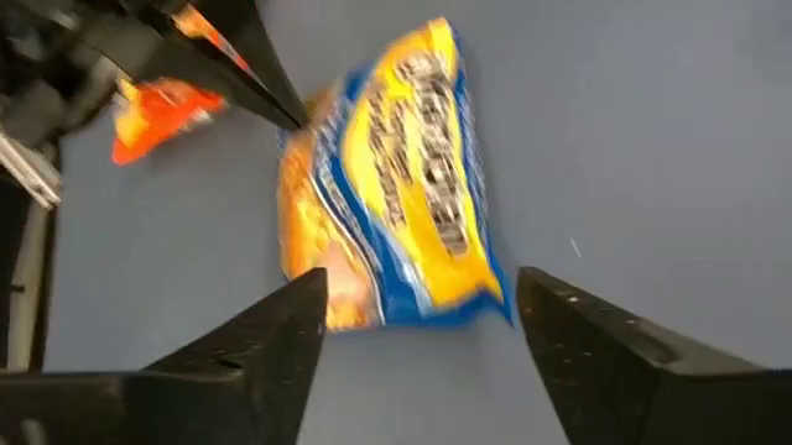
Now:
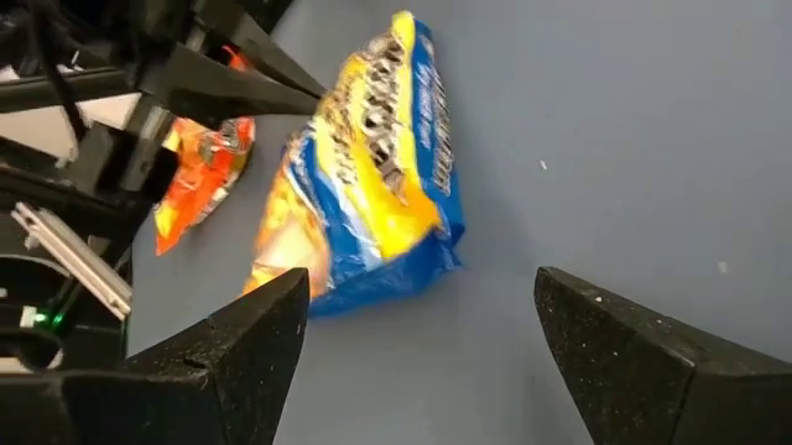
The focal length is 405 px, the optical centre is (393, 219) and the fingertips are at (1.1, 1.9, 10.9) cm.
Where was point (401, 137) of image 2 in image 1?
[464, 203]
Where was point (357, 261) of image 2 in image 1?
[412, 307]
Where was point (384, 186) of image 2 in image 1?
[440, 243]
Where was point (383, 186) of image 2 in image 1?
[439, 242]
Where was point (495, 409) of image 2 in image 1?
out of view
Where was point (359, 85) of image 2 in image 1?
[411, 122]
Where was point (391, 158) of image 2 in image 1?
[457, 226]
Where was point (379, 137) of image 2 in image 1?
[445, 200]
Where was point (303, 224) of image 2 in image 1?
[344, 252]
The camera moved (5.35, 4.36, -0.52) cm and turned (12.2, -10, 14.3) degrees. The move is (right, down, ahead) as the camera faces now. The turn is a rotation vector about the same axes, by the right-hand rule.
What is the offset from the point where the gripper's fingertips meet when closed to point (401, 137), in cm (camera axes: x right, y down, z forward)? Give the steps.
Same point in image 1: (464, 203)
Lens distortion: small
Corrected for the turn = (464, 203) rotated by (-12.2, 10, -14.3) degrees = (545, 263)
Parallax in x = 545 − 401 = 144 px
Pixels from centre = 545 − 393 = 152 px
Depth = (focal length × move right − pixels from centre × move ahead) ÷ parallax = (405 × 5.35 − 152 × (-0.52)) ÷ 144 = (2166.75 − (-79.04)) ÷ 144 = 2245.79 ÷ 144 = 15.6 cm
Right of the camera = (x − centre x) × depth ÷ focal length = (401 − 393) × 15.6 ÷ 405 = 0.3 cm
Down from the camera = (y − centre y) × depth ÷ focal length = (137 − 219) × 15.6 ÷ 405 = -3.2 cm
Offset = (right, down, depth) − fingertips = (0.3, -3.2, 15.6) − (1.1, 1.9, 10.9) = (-0.8, -5.1, 4.7) cm
Would closing now pinch that exact spot? no
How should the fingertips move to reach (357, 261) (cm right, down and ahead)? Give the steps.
Same point in image 1: (412, 307)
Lens distortion: small
Corrected for the turn = (412, 307) rotated by (-12.2, 10, -14.3) degrees = (523, 389)
Parallax in x = 523 − 357 = 166 px
Pixels from centre = 523 − 393 = 130 px
Depth = (focal length × move right − pixels from centre × move ahead) ÷ parallax = (405 × 5.35 − 130 × (-0.52)) ÷ 166 = (2166.75 − (-67.6)) ÷ 166 = 2234.35 ÷ 166 = 13.5 cm
Right of the camera = (x − centre x) × depth ÷ focal length = (357 − 393) × 13.5 ÷ 405 = -1.2 cm
Down from the camera = (y − centre y) × depth ÷ focal length = (261 − 219) × 13.5 ÷ 405 = 1.4 cm
Offset = (right, down, depth) − fingertips = (-1.2, 1.4, 13.5) − (1.1, 1.9, 10.9) = (-2.3, -0.5, 2.6) cm
Would closing now pinch that exact spot? no
